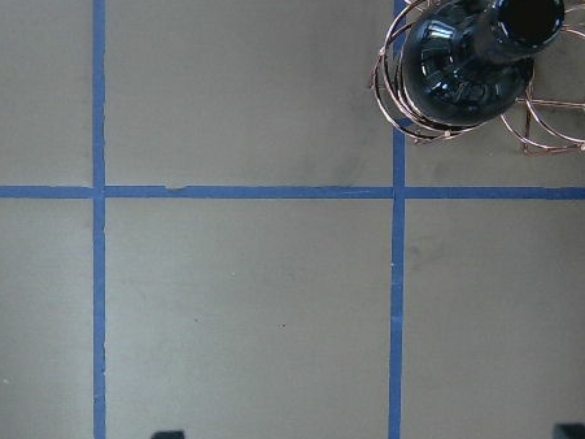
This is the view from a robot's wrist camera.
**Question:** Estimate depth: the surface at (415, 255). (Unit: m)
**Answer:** The surface at (415, 255) sits about 0.487 m away.

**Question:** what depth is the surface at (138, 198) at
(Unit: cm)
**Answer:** I'd estimate 49.7 cm.

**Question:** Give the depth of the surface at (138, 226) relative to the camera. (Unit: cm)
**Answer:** It's about 49.8 cm away.

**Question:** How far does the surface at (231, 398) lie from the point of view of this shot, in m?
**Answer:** Maybe 0.500 m.

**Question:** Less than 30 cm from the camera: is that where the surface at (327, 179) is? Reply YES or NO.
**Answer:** NO

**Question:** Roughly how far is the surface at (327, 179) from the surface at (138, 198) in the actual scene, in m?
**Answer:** About 0.155 m, straight-line.

